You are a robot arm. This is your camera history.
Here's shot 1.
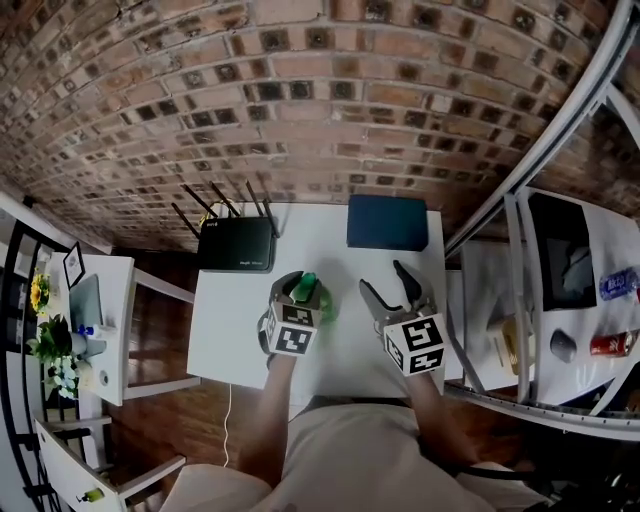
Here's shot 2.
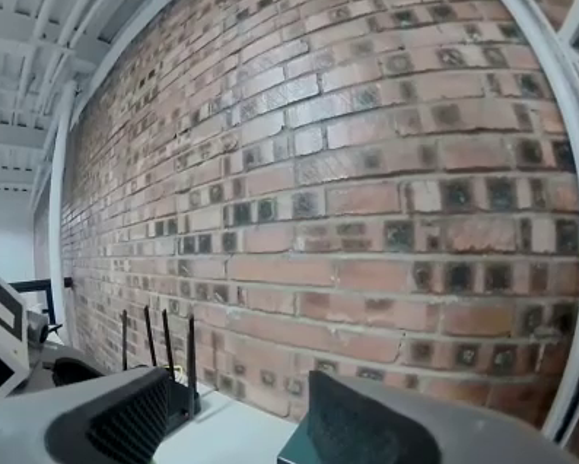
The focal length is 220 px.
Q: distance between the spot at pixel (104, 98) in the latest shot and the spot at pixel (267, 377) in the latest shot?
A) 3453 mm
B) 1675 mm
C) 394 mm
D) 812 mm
B
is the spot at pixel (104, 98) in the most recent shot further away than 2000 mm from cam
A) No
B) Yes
A
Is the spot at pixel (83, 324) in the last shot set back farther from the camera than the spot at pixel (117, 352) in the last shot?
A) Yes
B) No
A
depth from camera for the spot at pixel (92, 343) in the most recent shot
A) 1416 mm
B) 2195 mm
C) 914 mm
C
